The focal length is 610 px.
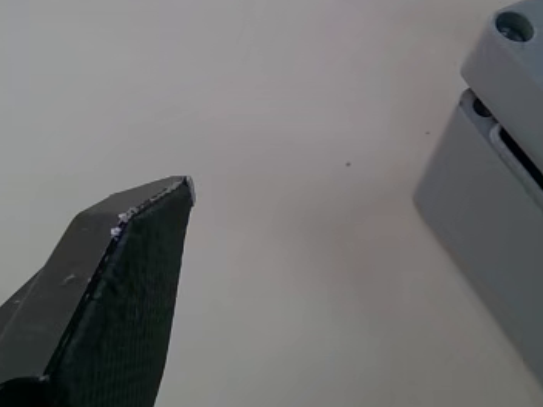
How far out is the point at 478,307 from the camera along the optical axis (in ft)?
0.464

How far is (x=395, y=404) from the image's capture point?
132 mm

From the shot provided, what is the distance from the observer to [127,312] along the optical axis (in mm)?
75

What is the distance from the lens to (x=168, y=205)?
3.49 inches

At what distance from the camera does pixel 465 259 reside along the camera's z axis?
0.463 feet

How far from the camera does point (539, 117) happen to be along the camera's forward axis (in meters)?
0.104

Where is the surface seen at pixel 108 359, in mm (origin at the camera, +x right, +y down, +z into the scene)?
(-18, 17, 70)

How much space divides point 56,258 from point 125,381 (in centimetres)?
1.7

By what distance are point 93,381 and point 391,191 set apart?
10.2 centimetres

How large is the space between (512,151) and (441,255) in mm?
39

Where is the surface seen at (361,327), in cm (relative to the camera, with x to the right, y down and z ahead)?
(2.1, 2.8, 13.9)

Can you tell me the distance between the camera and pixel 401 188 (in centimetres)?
15.4

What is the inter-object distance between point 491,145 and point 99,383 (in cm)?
8.4

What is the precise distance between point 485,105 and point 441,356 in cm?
5.8

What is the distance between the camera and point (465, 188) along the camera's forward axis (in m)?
0.129

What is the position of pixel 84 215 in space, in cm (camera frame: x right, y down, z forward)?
(-2.4, 0.1, 8.1)

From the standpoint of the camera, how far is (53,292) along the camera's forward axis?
6.8 cm
